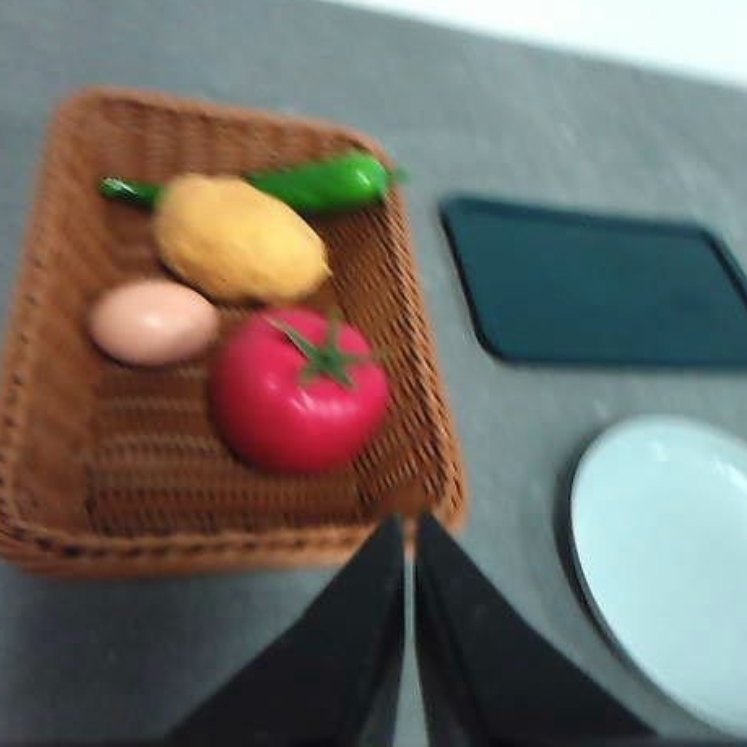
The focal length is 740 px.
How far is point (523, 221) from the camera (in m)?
0.585
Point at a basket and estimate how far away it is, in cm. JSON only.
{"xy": [59, 504], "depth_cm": 31.3}
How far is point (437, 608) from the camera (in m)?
0.092
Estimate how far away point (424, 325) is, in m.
0.394
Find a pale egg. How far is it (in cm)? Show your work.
Position in the image: (150, 323)
Opposite edges: (147, 278), (160, 365)
Size in pixels = √((160 − 147)² + (365 − 278)²) = 88 px
Physical size ≈ 4.3 cm
Depth = focal length × physical size / size in pixels = 740 × 4.3 / 88 = 36.2 cm
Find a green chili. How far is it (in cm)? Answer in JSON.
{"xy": [320, 181], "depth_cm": 43.9}
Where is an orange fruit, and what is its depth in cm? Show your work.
Position in the image: (239, 237)
Opposite edges: (156, 200), (317, 288)
Size in pixels = √((317 − 156)² + (288 − 200)²) = 183 px
Physical size ≈ 9.6 cm
Depth = focal length × physical size / size in pixels = 740 × 9.6 / 183 = 38.8 cm
